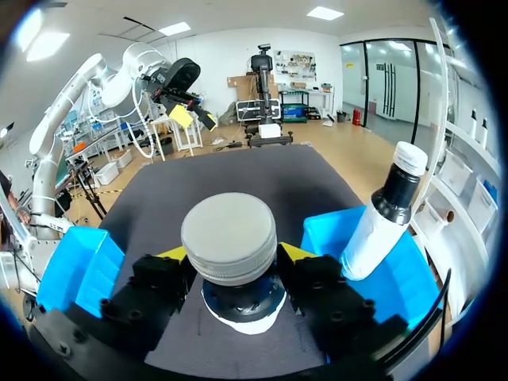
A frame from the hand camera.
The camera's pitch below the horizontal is 37°.
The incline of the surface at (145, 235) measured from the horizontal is 0°.
